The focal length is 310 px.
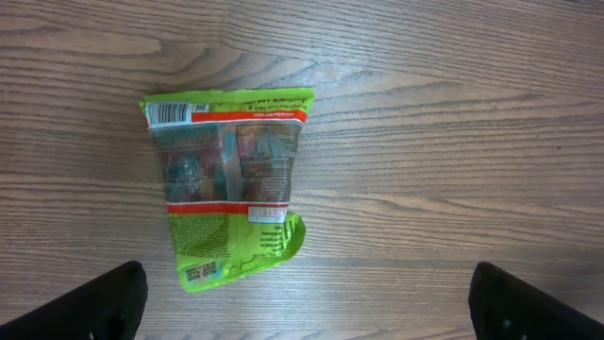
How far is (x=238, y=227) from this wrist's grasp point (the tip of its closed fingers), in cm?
16.1

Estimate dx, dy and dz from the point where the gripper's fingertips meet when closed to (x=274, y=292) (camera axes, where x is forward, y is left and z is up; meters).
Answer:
(0.228, 0.030, -0.095)

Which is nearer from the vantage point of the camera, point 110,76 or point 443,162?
point 110,76

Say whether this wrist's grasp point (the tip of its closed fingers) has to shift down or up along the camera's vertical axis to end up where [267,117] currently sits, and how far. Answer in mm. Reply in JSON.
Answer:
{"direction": "up", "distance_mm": 76}

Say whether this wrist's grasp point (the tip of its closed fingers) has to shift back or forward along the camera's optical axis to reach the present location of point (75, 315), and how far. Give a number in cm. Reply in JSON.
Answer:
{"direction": "back", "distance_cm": 2.8}

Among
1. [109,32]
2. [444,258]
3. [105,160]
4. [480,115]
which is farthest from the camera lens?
[444,258]

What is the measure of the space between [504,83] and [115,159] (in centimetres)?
38.1

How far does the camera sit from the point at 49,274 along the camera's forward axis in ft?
0.93

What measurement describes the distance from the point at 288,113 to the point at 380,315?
0.26m

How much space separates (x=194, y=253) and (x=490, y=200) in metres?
0.31

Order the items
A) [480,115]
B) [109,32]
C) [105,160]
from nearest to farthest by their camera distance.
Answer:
[109,32]
[105,160]
[480,115]

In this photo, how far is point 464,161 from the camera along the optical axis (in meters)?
0.32

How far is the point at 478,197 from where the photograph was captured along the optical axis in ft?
1.10

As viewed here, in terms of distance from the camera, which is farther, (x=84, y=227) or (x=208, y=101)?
(x=84, y=227)

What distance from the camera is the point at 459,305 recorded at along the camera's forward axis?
0.37 meters

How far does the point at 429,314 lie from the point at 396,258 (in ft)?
0.30

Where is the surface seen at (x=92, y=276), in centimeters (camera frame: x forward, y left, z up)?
(28.9, 20.0, -10.0)

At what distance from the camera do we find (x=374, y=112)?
0.30 metres

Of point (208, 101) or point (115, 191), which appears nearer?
point (208, 101)

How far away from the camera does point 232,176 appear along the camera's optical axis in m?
0.25

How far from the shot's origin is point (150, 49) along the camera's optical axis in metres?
0.25

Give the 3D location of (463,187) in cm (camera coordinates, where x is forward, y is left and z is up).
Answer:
(33.0, -17.4, -1.8)

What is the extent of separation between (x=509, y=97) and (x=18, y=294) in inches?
20.25

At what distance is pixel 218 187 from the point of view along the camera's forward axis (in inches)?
9.91

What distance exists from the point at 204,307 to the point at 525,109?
394 mm

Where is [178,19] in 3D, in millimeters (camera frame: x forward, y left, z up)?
(252, 103, 125)

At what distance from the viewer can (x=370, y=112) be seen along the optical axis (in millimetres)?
295
